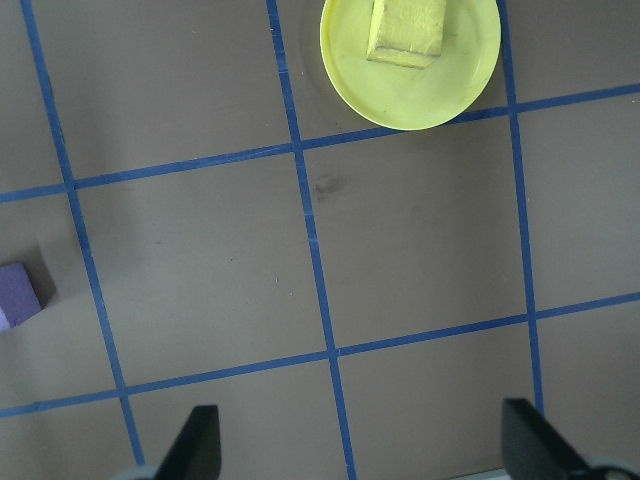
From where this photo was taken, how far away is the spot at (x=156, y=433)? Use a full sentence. The distance from the camera to the spot at (x=156, y=433) comes out to 54.2 centimetres.
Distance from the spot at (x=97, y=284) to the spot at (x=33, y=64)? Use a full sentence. Going straight from the spot at (x=33, y=64) to the spot at (x=97, y=284) covers 23.6 centimetres.
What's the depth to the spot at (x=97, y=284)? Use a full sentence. The distance from the camera to the spot at (x=97, y=284) comes out to 50.8 centimetres.
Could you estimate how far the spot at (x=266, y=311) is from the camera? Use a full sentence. The distance from the camera to the spot at (x=266, y=311) comes out to 52.5 centimetres.
